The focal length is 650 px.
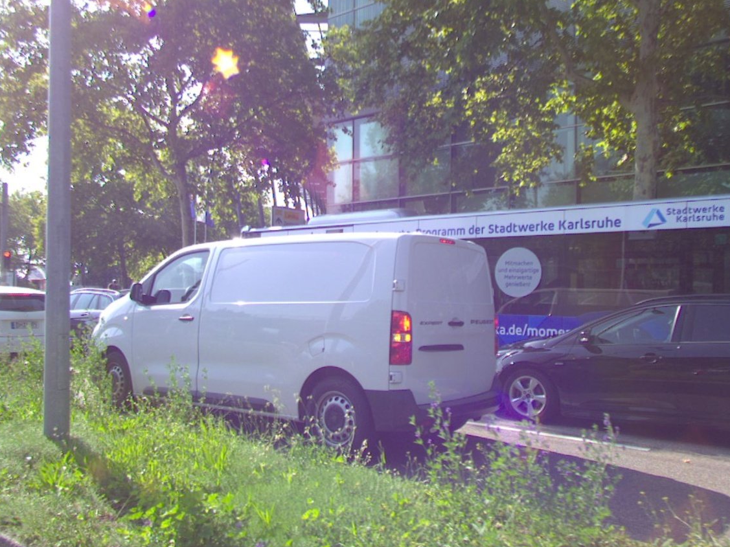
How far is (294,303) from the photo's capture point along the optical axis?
18.3 feet

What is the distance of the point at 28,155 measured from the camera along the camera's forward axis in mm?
22230

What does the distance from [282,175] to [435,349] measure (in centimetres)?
2003

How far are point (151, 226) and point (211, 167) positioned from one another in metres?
30.2

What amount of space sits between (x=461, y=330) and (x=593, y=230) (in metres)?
5.16

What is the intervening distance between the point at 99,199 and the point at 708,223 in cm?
4933

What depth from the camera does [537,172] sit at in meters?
19.1

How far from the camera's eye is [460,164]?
18.2m

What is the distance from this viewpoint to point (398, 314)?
4.98m

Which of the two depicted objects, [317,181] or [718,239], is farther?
[317,181]

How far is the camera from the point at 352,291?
5260mm

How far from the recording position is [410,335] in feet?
16.6

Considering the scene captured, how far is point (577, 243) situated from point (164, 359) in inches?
324

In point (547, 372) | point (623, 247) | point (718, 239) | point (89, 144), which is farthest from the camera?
point (89, 144)

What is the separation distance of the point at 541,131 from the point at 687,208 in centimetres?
1039

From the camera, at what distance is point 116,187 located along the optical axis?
167 ft

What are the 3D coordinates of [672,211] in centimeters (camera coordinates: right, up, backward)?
(427, 84, -910)

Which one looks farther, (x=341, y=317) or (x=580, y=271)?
(x=580, y=271)

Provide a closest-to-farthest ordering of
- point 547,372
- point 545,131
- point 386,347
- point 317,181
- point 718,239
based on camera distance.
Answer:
point 386,347 < point 547,372 < point 718,239 < point 545,131 < point 317,181

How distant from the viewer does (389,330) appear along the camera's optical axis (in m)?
4.94

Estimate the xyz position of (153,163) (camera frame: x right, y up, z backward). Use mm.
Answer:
(-7571, 3843, -22951)

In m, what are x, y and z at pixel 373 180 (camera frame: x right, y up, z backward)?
(0.43, 4.94, -35.33)
